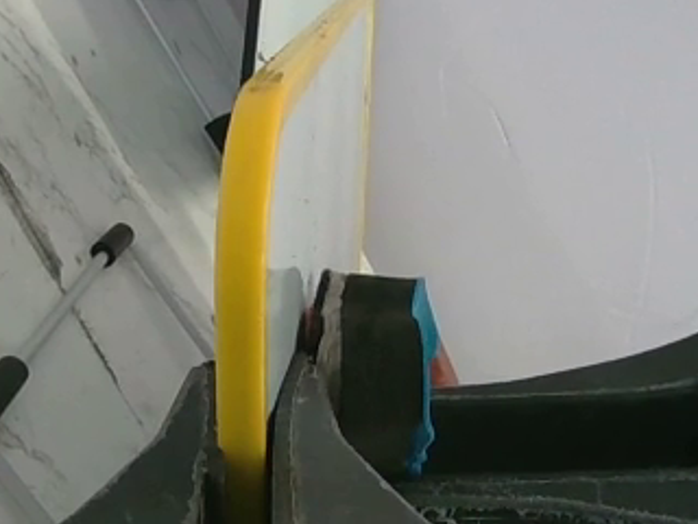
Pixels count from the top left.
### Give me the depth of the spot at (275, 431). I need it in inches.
4.3

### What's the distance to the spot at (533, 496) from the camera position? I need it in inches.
6.2

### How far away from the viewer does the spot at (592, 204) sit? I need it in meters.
0.840

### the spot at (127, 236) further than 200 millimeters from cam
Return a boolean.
True

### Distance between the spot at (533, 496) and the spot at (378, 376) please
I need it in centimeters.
3.9

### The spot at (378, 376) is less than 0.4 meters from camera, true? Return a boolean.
True

